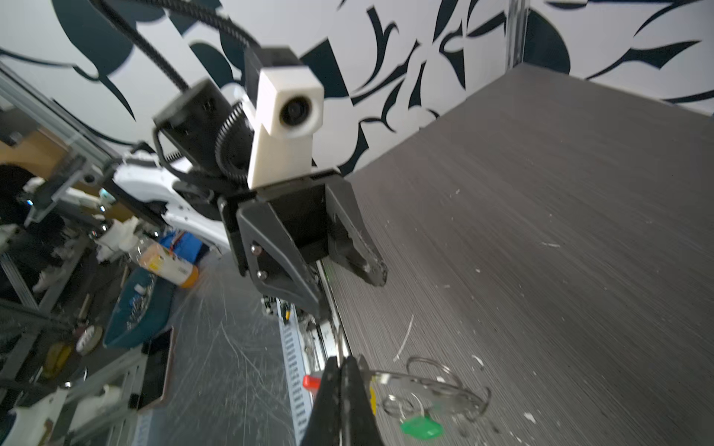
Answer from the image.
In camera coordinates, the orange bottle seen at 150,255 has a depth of 0.643 metres.
